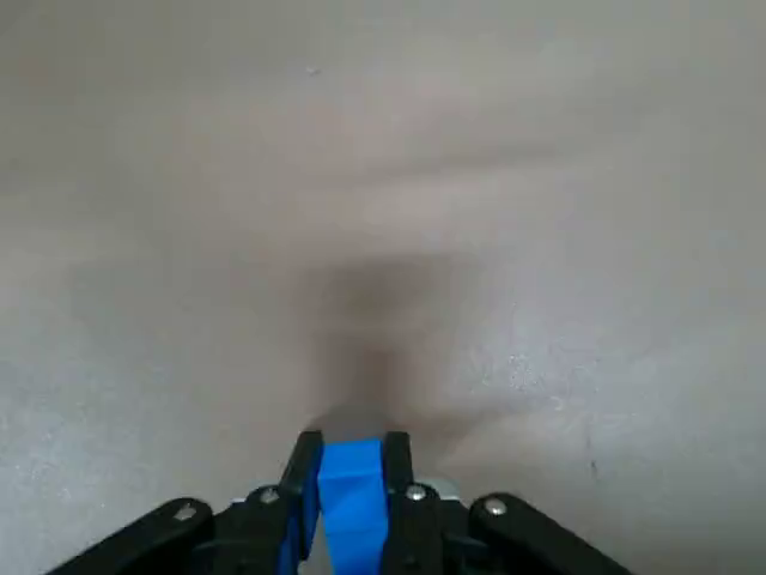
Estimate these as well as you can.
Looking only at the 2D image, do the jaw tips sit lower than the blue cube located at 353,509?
no
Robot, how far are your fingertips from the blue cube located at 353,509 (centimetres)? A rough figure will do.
3
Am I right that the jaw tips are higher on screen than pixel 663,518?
yes
